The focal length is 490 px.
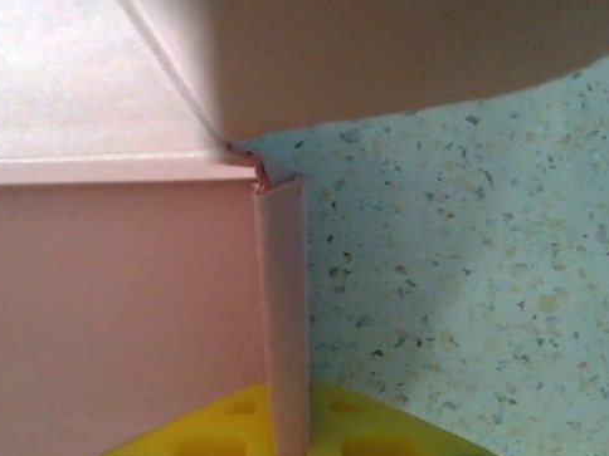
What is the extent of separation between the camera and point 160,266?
108 mm

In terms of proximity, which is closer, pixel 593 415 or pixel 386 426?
pixel 386 426

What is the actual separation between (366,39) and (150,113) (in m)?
0.052

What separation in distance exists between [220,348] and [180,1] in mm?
79

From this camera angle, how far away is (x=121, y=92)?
4.39 inches

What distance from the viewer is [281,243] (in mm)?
66

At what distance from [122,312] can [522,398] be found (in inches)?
3.71

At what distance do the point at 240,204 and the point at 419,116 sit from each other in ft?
0.150

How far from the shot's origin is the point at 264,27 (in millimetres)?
112

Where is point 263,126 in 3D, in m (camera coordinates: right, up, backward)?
(-0.010, 0.024, -0.115)

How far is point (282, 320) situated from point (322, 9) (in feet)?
0.251

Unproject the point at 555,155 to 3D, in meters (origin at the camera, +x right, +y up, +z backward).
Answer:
(0.057, 0.016, -0.112)

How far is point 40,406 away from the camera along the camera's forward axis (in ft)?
0.380

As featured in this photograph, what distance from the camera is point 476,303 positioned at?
0.115m

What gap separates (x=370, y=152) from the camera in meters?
0.114

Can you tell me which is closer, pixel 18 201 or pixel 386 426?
pixel 386 426

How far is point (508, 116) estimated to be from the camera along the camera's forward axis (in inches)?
4.43

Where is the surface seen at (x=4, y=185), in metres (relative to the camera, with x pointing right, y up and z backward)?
(-0.070, 0.010, -0.112)

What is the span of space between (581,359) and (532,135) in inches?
2.08

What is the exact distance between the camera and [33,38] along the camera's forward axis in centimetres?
11.0
